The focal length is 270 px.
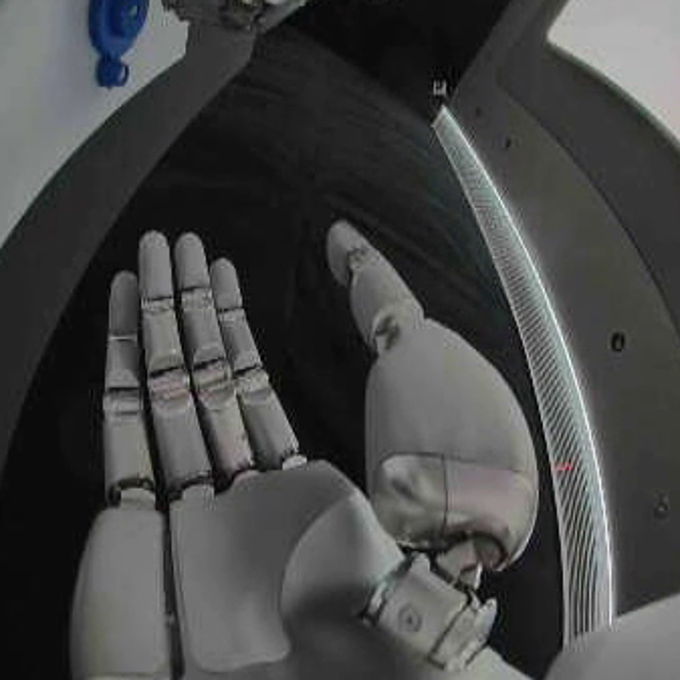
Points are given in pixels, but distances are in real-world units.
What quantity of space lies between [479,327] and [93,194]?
1.462 metres

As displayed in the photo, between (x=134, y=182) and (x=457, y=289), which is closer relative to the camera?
(x=134, y=182)

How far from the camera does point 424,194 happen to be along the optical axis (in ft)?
5.375

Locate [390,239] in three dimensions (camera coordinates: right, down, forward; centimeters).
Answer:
(22.7, -35.1, 115.1)

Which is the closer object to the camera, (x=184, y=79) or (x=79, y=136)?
(x=79, y=136)

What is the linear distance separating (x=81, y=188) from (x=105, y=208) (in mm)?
57

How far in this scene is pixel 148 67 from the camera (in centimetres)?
16.3

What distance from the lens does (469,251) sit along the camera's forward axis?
1665 millimetres

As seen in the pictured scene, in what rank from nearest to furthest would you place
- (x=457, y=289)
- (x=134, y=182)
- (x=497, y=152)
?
(x=134, y=182)
(x=457, y=289)
(x=497, y=152)

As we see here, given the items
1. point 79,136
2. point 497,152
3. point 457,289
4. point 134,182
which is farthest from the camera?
point 497,152

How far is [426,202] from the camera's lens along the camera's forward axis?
1.602 m

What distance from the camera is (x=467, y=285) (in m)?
1.418

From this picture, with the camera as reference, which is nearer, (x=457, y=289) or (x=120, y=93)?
(x=120, y=93)

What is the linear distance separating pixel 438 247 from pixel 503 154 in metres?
1.280

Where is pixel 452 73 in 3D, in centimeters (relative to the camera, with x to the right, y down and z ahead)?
(142.1, -244.8, 243.6)

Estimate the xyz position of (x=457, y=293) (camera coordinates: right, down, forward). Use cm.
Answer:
(59.6, -17.8, 130.5)

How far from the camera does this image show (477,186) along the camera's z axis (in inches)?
85.65

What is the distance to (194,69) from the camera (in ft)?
0.894

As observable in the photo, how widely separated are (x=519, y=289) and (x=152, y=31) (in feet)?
6.658

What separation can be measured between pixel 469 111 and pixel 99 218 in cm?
330.2

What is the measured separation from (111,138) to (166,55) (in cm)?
9.9

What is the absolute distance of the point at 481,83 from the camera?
7.099 ft

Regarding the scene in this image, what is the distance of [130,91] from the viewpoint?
154 mm
